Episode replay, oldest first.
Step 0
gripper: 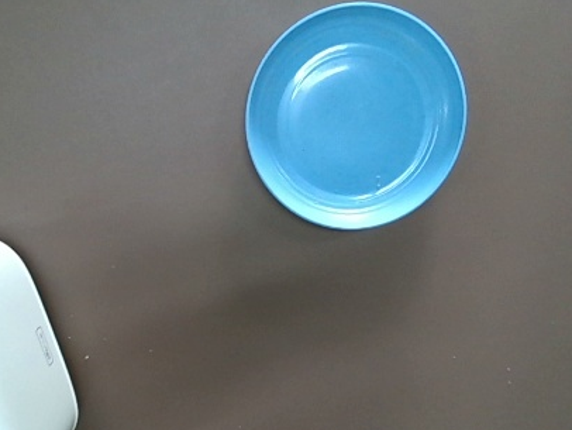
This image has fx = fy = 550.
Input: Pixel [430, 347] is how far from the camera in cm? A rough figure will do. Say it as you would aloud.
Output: Fifty-seven centimetres
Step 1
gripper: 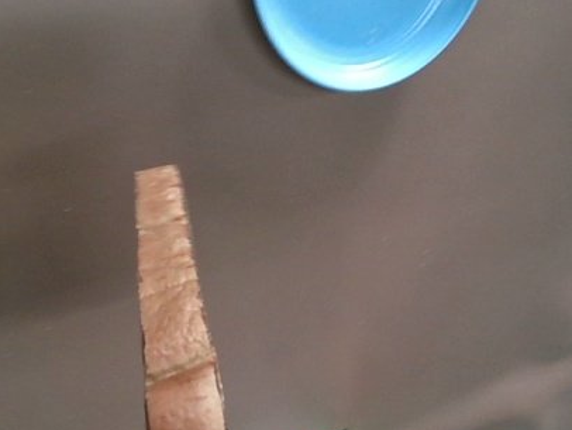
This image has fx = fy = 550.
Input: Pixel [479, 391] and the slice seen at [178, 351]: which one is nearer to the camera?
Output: The slice seen at [178, 351]
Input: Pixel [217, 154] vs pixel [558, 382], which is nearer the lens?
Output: Pixel [217, 154]
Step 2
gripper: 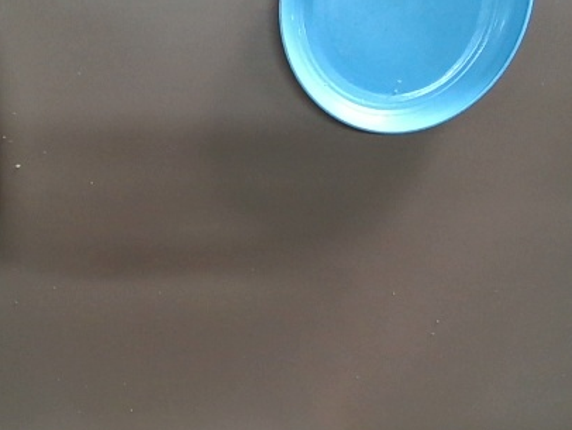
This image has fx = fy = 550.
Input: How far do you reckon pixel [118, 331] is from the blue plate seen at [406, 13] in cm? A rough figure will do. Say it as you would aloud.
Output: Forty centimetres
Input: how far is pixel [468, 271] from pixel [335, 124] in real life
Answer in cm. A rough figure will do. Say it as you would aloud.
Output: Twenty-one centimetres
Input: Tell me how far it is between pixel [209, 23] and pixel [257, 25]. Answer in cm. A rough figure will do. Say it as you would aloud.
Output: Four centimetres
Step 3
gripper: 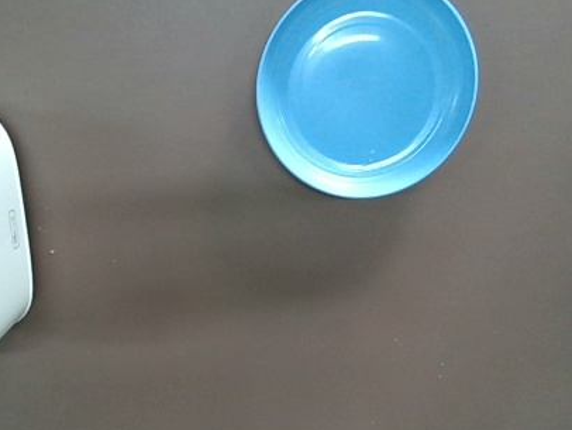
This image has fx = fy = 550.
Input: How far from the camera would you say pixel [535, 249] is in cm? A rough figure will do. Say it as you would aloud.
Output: Fifty-nine centimetres
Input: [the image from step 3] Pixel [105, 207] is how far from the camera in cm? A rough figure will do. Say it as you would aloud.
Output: Fifty-four centimetres
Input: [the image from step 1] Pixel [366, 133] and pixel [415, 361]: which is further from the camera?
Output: Pixel [415, 361]
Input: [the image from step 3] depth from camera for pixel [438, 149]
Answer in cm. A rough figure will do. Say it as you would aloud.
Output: Fifty-three centimetres
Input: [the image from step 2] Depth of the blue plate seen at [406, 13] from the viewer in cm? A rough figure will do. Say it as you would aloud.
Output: Forty-seven centimetres
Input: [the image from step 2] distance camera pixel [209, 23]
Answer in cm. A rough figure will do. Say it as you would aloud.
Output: Forty-five centimetres
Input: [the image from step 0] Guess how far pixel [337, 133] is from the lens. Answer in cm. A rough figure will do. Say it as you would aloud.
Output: Fifty-two centimetres
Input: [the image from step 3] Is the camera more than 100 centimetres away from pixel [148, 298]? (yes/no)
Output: No
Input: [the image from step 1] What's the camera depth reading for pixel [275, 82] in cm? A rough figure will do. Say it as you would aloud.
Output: Forty-five centimetres
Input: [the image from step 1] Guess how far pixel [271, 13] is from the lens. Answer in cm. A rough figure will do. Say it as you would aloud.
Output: Forty centimetres
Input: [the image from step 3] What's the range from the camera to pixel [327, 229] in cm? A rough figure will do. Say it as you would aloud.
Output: Fifty-seven centimetres
